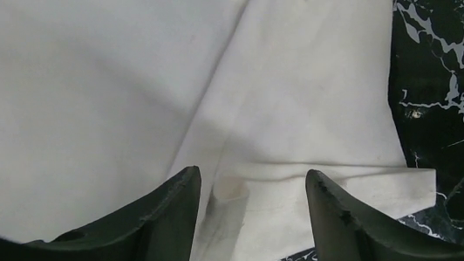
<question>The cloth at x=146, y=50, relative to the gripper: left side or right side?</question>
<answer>Left.</answer>
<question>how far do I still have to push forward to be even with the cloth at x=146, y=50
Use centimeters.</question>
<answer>6 centimeters.</answer>
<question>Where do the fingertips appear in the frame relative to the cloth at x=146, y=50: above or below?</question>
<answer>Below.</answer>
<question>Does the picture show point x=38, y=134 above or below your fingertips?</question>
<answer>Above.</answer>
